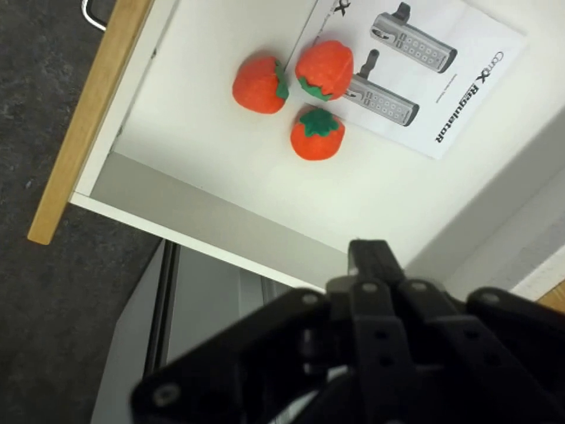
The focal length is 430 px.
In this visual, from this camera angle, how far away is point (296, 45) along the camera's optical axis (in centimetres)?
41.5

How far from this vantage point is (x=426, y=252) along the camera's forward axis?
0.582 metres

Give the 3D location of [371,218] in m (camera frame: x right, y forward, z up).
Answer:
(0.113, 0.545, -0.008)

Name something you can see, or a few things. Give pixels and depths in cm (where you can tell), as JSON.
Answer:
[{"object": "printed paper", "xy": [449, 88], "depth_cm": 45.2}, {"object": "silver handle", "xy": [86, 14]}]

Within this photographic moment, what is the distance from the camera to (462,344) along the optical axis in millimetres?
94

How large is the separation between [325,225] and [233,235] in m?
0.132

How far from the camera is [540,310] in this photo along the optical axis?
0.113m

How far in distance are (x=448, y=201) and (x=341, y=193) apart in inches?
5.44

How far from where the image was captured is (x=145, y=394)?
86 millimetres

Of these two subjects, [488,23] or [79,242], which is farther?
[79,242]

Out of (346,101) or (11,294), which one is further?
(11,294)

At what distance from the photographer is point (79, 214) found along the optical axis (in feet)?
4.357

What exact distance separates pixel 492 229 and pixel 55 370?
1.795 m

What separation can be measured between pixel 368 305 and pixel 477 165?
45.3cm

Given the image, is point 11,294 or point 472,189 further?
point 11,294

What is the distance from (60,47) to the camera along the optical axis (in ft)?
3.517

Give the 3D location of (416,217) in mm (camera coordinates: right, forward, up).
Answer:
(171, 548, -7)

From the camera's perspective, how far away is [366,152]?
1.605 ft
